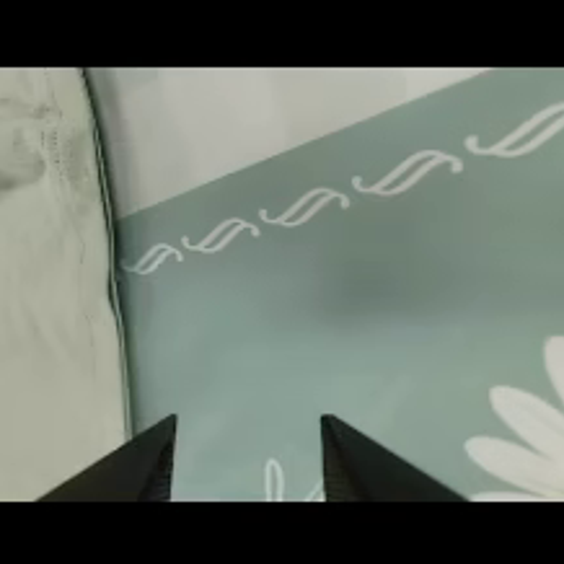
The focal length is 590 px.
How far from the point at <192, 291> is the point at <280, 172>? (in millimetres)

63 millimetres

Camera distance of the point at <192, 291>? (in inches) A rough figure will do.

9 inches

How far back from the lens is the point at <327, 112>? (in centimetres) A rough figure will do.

20 centimetres

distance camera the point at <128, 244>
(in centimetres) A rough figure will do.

25 centimetres

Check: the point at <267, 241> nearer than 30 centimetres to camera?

yes

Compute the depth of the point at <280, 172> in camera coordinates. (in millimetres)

210 millimetres

